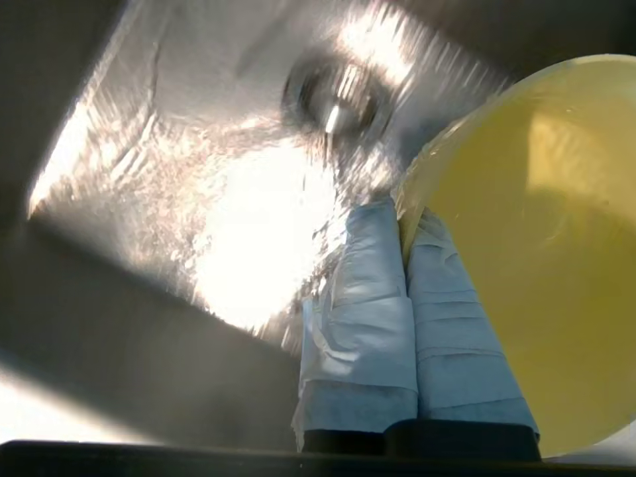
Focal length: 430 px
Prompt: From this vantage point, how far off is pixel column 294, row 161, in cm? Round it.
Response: About 48 cm

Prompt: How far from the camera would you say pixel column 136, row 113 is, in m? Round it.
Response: About 0.47 m

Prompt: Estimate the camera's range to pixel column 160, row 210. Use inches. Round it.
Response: About 19 in

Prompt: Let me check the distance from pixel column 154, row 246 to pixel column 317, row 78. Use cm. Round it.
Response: About 25 cm

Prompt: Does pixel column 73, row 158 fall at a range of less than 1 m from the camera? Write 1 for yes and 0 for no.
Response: 1

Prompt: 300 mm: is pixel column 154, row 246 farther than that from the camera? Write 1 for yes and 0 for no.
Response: 1

